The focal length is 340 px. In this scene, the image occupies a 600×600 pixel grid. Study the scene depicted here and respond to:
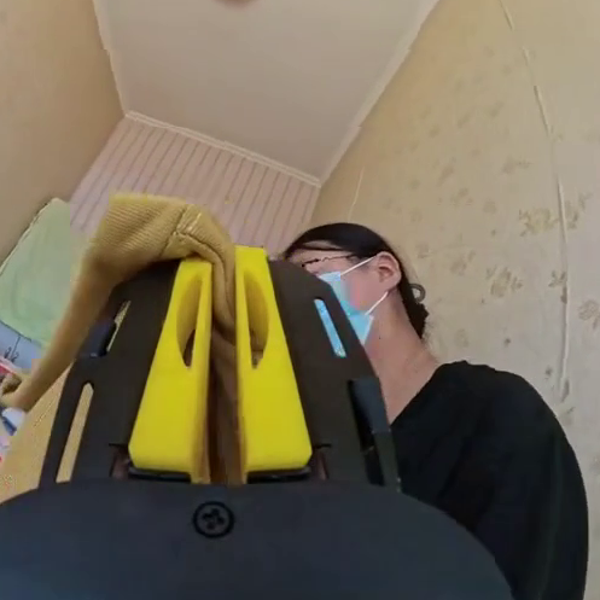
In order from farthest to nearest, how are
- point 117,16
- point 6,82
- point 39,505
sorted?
point 117,16 → point 6,82 → point 39,505

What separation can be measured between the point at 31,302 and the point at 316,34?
9.764ft

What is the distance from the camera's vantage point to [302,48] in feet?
6.809

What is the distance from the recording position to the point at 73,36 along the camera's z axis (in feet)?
5.674

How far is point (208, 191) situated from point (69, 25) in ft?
6.767

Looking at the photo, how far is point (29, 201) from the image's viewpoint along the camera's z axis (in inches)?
86.13

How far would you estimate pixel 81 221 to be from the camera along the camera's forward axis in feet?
8.241

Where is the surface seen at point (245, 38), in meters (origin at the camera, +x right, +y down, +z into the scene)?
(-0.325, -1.945, 2.052)

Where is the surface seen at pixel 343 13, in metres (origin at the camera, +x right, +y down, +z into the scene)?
(0.380, -1.810, 1.731)

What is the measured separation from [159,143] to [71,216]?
4.368 ft

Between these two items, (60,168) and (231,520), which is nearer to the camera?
(231,520)

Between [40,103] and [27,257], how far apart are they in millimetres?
1289

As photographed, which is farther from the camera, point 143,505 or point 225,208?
point 225,208

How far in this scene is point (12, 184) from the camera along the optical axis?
6.224ft

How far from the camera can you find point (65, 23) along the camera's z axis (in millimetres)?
1568

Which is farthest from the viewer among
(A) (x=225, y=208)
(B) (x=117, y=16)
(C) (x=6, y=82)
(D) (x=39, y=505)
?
(A) (x=225, y=208)

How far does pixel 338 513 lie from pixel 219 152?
12.611 ft

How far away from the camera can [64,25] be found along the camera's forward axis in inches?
61.87

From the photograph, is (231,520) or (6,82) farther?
(6,82)

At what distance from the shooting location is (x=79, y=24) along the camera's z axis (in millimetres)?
1703

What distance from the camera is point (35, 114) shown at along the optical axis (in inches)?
70.51

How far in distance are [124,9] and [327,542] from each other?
10.518ft

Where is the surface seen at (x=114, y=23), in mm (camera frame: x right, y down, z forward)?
(-1464, -2311, 1947)
